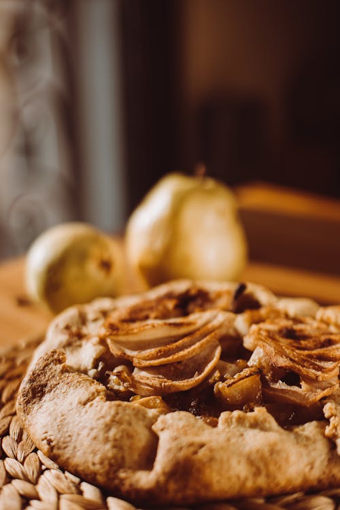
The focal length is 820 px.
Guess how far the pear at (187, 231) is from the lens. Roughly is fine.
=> About 57 cm.
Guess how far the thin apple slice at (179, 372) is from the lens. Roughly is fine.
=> About 39 cm.
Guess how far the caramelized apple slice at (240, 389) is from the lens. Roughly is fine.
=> About 37 cm.
